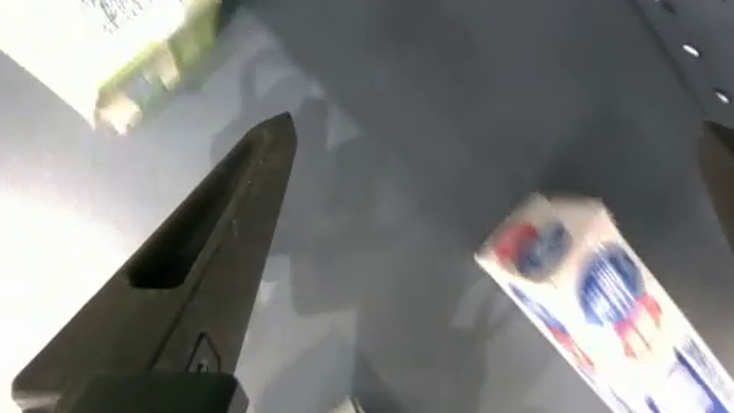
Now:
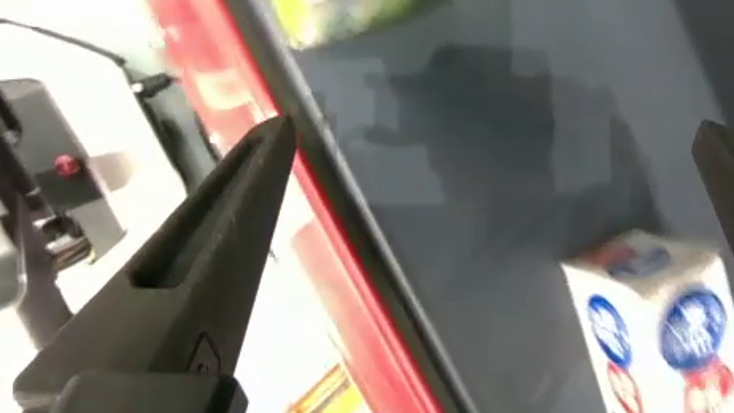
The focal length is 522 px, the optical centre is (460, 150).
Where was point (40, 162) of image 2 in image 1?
out of view
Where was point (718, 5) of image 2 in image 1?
[406, 90]
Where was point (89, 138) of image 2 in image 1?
out of view
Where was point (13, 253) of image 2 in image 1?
out of view
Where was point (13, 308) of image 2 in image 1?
out of view
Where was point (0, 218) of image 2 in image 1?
out of view
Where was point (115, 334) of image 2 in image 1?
on the gripper
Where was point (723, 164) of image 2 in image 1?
on the gripper
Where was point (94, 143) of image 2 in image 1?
out of view
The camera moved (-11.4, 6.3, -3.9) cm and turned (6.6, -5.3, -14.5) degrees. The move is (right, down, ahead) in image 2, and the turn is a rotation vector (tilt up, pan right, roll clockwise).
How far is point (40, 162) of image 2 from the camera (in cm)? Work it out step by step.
In image 1: out of view, so can't triangulate
Depth ≈ 75.7 cm
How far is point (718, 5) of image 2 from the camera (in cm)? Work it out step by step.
In image 1: (406, 90)
Lens distortion: small
Corrected for the turn = (406, 90) rotated by (-6.6, 5.3, 14.5) degrees = (463, 145)
Parallax in x = 463 - 718 = -255 px
Pixels from centre = 463 - 460 = 3 px
Depth = (focal length × move right - pixels from centre × move ahead) / parallax = (522 × (-11.4) - 3 × (-3.9)) / (-255) = (-5950.8 - (-11.7)) / (-255) = -5939.1 / (-255) = 23.3 cm
